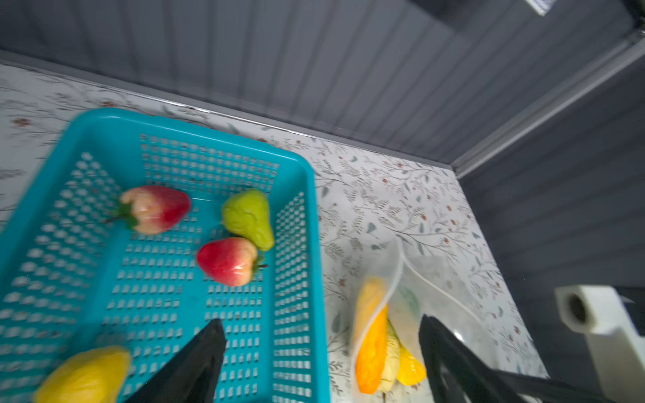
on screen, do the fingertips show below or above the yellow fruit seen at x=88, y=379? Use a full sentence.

The fingertips appear above the yellow fruit seen at x=88, y=379 in the picture.

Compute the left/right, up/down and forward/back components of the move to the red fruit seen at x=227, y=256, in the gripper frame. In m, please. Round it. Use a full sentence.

The fingertips will meet the red fruit seen at x=227, y=256 after a gripper-frame move of 0.12 m left, 0.10 m down and 0.16 m forward.

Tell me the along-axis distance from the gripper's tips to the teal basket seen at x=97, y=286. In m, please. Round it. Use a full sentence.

The forward offset of the teal basket seen at x=97, y=286 from the gripper's fingertips along the gripper's pointing direction is 0.13 m.

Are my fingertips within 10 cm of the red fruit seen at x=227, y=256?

No.

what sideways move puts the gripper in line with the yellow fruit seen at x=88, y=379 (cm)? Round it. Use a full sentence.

The off-center distance of the yellow fruit seen at x=88, y=379 from the gripper centerline is 19 cm left.

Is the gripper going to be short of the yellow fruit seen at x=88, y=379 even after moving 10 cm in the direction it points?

No.

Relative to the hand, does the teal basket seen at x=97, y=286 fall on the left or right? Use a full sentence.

The teal basket seen at x=97, y=286 is positioned to the gripper's left.

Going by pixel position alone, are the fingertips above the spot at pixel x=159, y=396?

Yes.

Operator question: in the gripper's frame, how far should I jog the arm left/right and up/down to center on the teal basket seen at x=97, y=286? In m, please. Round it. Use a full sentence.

To line the gripper up with the teal basket seen at x=97, y=286 in its own frame, it should move 0.25 m left and 0.10 m down.

